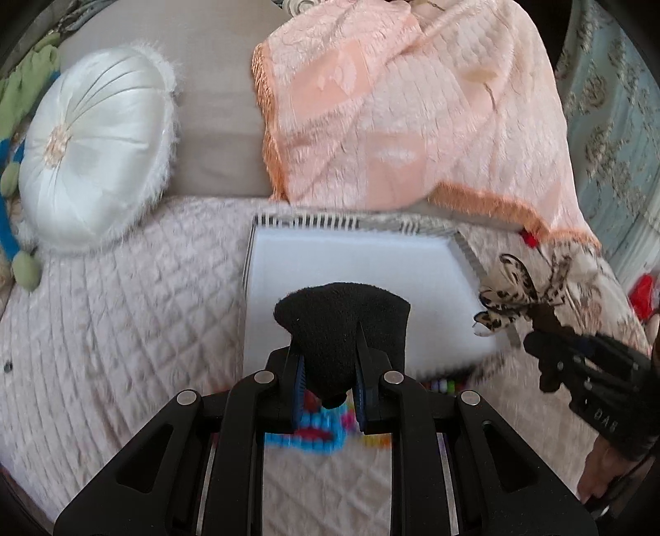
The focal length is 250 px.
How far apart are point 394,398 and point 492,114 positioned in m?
0.512

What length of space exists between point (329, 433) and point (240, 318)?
13.1 centimetres

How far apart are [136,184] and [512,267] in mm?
433

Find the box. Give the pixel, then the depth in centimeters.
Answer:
[355, 264], 34.4 centimeters

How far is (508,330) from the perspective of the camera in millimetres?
271

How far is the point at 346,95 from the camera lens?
0.326m

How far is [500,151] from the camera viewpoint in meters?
0.367

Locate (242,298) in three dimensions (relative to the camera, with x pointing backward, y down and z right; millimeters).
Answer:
(-241, 27, -83)

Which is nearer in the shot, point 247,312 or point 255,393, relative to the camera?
point 255,393

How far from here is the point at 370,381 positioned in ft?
0.261

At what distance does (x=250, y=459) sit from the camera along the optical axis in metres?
0.047

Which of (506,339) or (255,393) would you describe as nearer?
(255,393)

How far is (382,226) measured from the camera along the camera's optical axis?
0.374 m

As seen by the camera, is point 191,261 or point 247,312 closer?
point 247,312

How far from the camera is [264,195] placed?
460 mm

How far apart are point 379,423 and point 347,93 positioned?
16.20 inches

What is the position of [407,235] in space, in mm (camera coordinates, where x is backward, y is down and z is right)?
(-390, -56, 128)

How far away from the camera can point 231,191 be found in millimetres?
455
